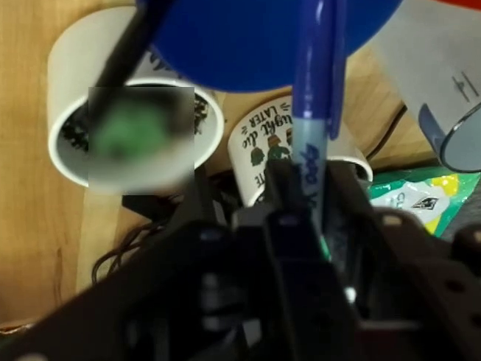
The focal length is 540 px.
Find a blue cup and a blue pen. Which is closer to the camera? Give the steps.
Blue cup: at (224, 42), depth ≈ 17.1 cm
Blue pen: at (322, 57), depth ≈ 14.6 cm
Depths: 14.6 < 17.1
Answer: blue pen
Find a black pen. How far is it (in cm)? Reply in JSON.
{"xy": [135, 40], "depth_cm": 12.9}
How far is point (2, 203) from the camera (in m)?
0.344
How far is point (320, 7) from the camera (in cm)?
14.3
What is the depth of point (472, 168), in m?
0.264
